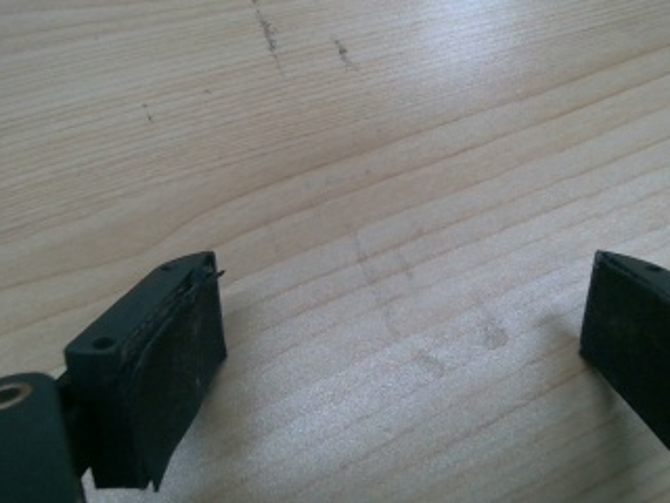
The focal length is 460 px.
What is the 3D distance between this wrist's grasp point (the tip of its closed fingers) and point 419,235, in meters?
0.014

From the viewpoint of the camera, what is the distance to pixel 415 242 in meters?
0.114

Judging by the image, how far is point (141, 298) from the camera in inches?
2.88

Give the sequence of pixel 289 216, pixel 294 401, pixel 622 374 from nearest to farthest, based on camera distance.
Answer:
pixel 622 374
pixel 294 401
pixel 289 216

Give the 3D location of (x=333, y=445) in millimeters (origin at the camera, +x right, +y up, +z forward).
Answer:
(0, -40, 93)

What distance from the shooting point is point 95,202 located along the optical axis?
126mm

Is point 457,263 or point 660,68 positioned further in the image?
point 660,68

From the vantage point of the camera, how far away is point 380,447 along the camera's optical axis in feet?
0.304

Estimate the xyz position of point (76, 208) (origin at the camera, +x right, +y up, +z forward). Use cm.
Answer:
(-7.0, 1.2, 12.5)

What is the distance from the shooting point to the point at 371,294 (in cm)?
10.8

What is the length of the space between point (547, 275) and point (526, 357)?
0.85 inches

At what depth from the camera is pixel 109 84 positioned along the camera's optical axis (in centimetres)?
14.6

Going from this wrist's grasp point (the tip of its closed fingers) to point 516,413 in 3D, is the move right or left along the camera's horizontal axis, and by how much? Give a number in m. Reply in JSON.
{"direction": "right", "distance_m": 0.024}

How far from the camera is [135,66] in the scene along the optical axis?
5.90 inches

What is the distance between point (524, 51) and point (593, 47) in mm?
23

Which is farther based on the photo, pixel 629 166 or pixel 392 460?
pixel 629 166

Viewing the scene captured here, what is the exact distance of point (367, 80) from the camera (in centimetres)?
14.2

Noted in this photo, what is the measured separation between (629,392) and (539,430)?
0.072 feet

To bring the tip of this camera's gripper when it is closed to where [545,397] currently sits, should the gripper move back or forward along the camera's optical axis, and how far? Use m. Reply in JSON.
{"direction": "back", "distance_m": 0.018}

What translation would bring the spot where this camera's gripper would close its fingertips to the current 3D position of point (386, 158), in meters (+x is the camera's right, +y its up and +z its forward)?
(0.000, 0.034, 0.014)

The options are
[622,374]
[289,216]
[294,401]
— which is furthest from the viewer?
[289,216]

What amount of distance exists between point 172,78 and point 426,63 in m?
0.081

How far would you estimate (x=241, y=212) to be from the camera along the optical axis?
0.398 feet

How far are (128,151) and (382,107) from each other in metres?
0.075

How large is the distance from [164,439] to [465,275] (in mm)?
73

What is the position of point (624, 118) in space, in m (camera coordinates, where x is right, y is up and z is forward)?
(0.085, 0.039, 0.129)

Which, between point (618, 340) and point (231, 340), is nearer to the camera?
point (618, 340)
